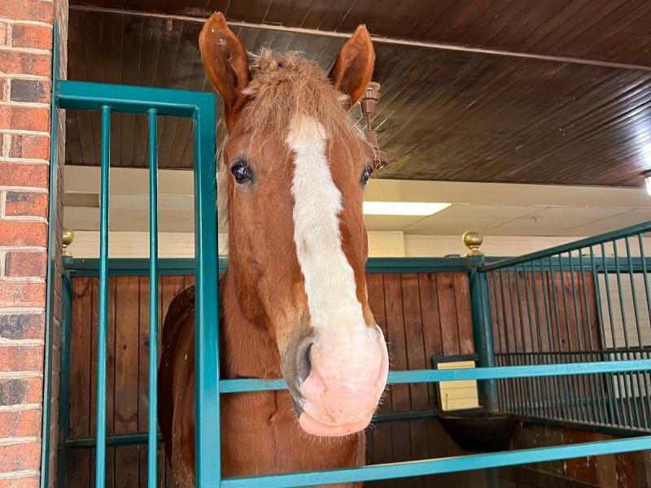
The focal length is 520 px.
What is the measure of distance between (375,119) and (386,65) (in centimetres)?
106

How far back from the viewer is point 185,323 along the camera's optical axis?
2170mm

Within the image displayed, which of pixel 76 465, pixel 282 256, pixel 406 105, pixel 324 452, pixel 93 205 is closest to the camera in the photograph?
pixel 282 256

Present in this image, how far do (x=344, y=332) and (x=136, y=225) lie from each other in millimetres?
6880

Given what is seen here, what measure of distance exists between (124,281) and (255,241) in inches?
83.9

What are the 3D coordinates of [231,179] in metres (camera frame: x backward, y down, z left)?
(-1.30, -0.16, 0.24)

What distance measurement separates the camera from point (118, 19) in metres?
2.81

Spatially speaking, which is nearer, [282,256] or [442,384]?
[282,256]

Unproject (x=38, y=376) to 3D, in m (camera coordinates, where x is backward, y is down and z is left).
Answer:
(-1.01, 0.26, 0.56)

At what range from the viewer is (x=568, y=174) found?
6145 millimetres

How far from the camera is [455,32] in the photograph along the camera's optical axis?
305cm

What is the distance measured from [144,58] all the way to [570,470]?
339 centimetres

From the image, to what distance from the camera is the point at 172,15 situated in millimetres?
2768

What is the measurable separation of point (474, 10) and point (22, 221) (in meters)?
2.59

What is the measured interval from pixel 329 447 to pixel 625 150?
208 inches

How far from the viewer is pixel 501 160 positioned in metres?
5.61

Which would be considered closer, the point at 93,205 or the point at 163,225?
the point at 93,205

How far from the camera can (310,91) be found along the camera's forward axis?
1.14 meters

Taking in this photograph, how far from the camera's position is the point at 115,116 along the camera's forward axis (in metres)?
4.18

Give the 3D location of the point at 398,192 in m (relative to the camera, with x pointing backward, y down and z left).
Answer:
(-6.20, -0.62, -0.87)

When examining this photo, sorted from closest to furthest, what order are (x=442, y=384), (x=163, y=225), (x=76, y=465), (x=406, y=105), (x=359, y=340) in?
(x=359, y=340), (x=76, y=465), (x=442, y=384), (x=406, y=105), (x=163, y=225)

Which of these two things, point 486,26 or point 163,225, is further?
point 163,225

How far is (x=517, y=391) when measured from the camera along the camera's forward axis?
10.1ft
